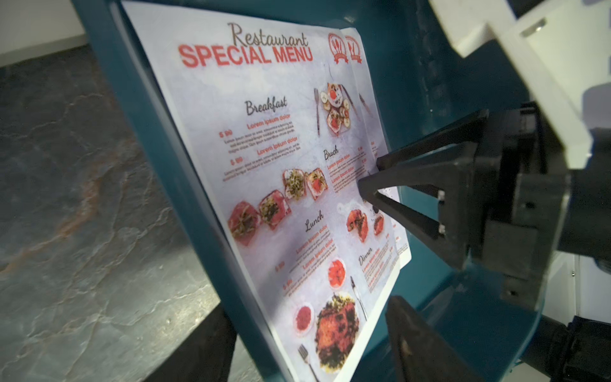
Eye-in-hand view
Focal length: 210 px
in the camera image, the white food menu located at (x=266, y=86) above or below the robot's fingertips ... above
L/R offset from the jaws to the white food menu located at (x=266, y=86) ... 2.2 centimeters left
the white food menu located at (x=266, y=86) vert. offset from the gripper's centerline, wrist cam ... 8.2 centimeters up
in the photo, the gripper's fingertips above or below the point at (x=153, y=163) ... below
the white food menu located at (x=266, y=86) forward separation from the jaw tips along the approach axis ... 5.8 centimeters
